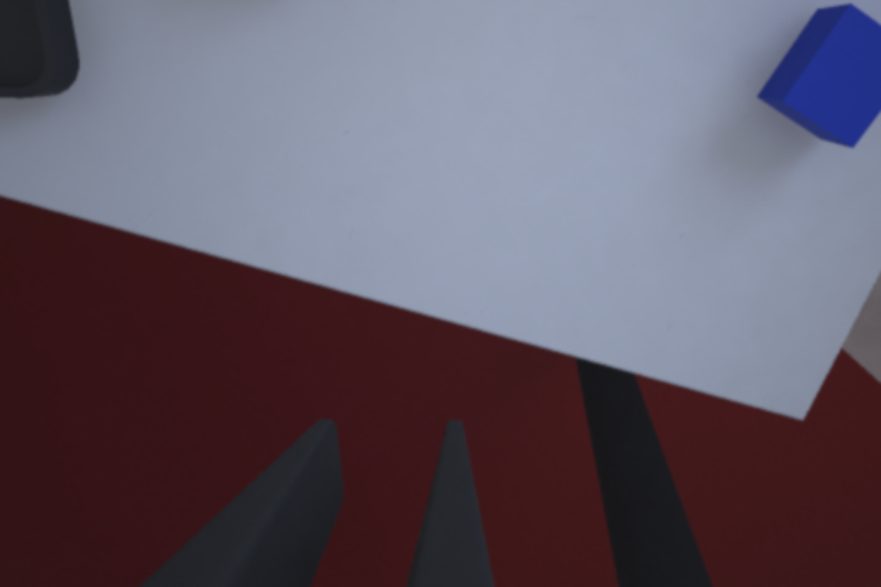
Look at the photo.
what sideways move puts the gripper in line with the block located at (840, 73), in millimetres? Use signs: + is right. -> +164
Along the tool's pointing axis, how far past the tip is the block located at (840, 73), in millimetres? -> 194
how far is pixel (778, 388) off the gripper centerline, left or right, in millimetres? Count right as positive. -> +172
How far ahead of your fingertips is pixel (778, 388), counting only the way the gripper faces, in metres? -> 0.225
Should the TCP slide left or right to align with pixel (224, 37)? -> left
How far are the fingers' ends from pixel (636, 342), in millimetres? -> 255
